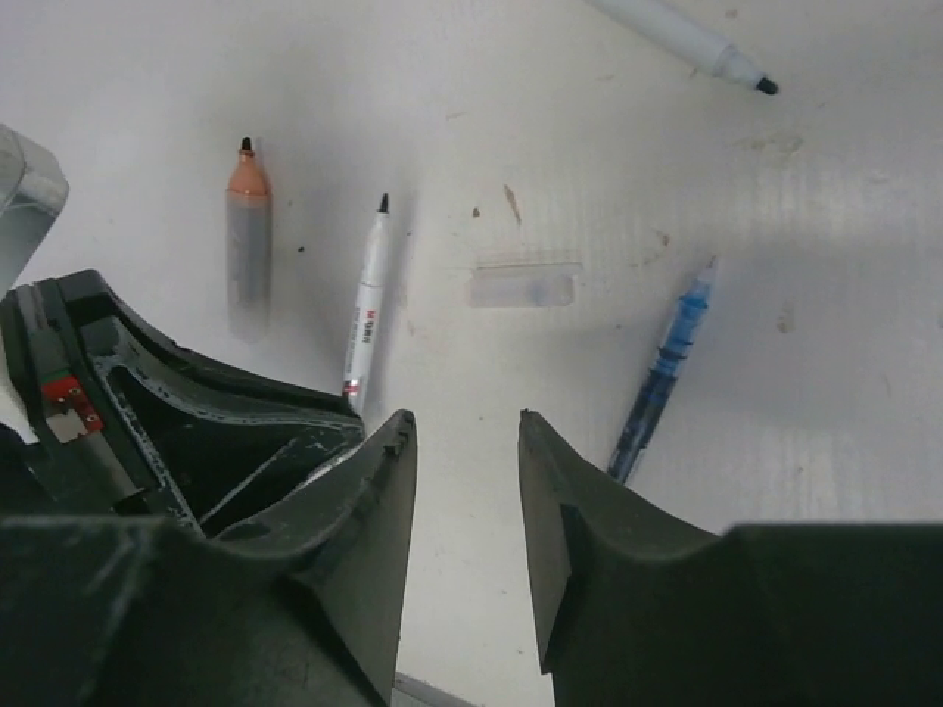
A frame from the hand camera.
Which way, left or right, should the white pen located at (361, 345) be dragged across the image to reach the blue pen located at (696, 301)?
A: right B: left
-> A: right
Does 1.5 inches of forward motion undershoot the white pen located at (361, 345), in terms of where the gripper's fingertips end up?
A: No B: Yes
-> B: Yes
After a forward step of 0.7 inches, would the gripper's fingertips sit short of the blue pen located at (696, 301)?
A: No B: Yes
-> B: Yes
